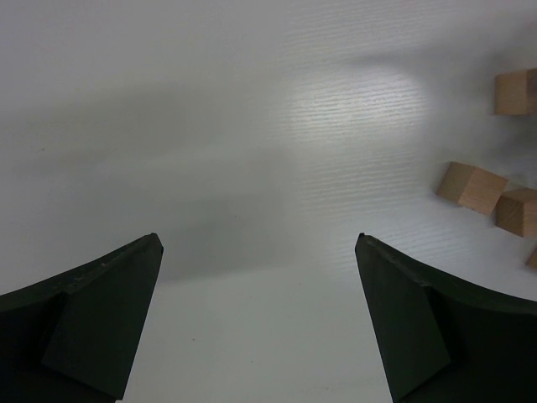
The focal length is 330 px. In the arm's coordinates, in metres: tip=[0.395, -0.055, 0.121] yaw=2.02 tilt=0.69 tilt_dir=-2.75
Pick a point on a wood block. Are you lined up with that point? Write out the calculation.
Wood block: pixel (517, 86)
Spot straight below the gripper: (255, 200)
Offset right in the picture ≈ 0.187 m
Offset up in the picture ≈ 0.083 m
Picture right, in the arm's axes = (cos(yaw), sin(yaw)) = (cos(2.02), sin(2.02)) = (-0.434, 0.901)
Picture up, in the arm's axes = (-sin(yaw), cos(yaw)) = (-0.901, -0.434)
Move = offset right * picture right + offset up * picture up = 0.187 * (-0.434, 0.901) + 0.083 * (-0.901, -0.434) = (-0.156, 0.132) m
New position = tip + move = (0.395, -0.055) + (-0.156, 0.132) = (0.239, 0.077) m
Length of the move = sqrt((-0.156)^2 + 0.132^2) = 0.204 m
Lined up (within 0.02 m)? 0.204 >= 0.02, so no
